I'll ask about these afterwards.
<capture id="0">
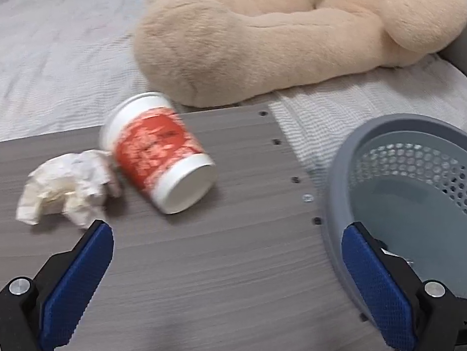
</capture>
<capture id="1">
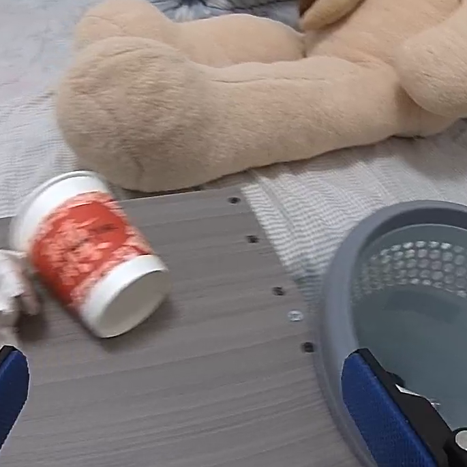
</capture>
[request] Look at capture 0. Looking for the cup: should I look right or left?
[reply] left
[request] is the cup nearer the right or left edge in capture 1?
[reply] left
